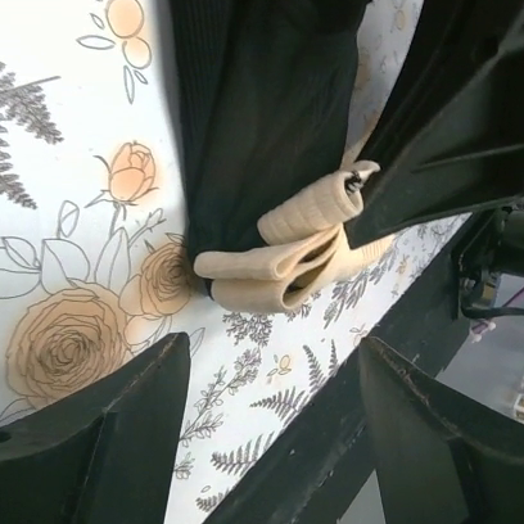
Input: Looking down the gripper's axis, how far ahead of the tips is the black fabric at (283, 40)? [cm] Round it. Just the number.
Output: 9
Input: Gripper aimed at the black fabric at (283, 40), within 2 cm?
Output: no
